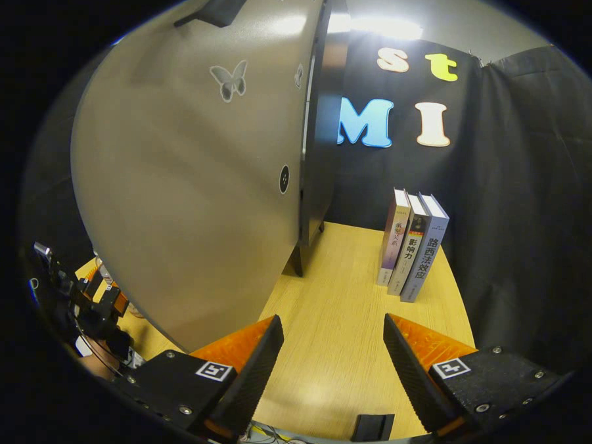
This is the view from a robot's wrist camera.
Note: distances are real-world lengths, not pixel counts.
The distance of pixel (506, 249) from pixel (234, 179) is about 91 cm.
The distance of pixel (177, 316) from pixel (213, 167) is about 14 cm.
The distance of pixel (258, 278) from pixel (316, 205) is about 27 cm.
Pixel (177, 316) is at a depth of 14 cm.
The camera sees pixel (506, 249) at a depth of 48 cm.
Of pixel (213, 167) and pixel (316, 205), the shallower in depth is pixel (213, 167).
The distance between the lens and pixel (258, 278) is 30 cm.
